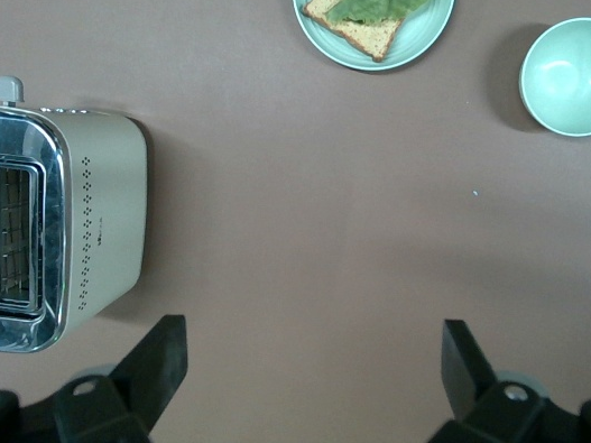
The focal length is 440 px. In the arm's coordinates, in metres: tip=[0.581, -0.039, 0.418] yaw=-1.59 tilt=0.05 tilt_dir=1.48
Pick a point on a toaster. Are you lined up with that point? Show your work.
Toaster: at (63, 182)
Going straight down, the gripper lands at: (350, 198)
Error right in the image ≈ -0.273 m
Error up in the image ≈ 0.042 m
Image right, in the arm's axes = (cos(yaw), sin(yaw)) = (cos(-1.59), sin(-1.59)) = (-0.019, -1.000)
Image up, in the arm's axes = (-sin(yaw), cos(yaw)) = (1.000, -0.019)
Move = error right × image right + error up × image up = -0.273 × (-0.019, -1.000) + 0.042 × (1.000, -0.019) = (0.047, 0.272) m
Goal = tip + move = (0.581, -0.039) + (0.047, 0.272) = (0.628, 0.233) m
Length of the move = √(0.047² + 0.272²) = 0.276 m
Lined up (within 0.02 m)? 0.276 ≥ 0.02, so no
